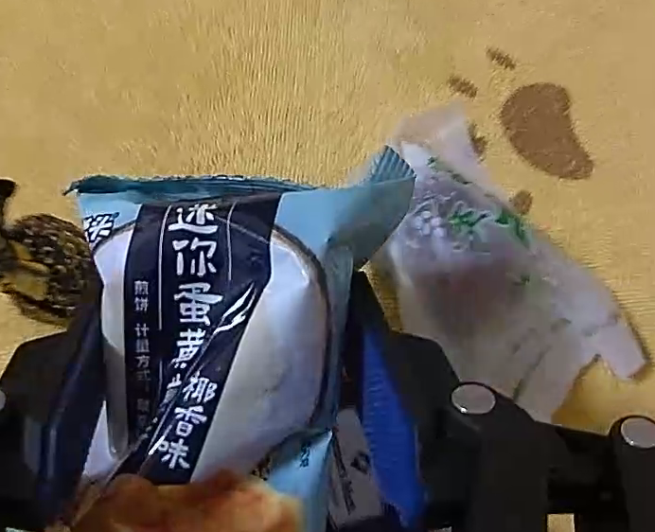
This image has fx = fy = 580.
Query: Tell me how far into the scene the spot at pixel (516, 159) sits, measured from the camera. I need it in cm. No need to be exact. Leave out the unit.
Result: 20
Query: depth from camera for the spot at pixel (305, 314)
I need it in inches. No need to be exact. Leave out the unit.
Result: 4
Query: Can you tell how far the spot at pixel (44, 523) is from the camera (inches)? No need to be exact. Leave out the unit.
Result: 3
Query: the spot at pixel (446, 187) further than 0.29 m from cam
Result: No.
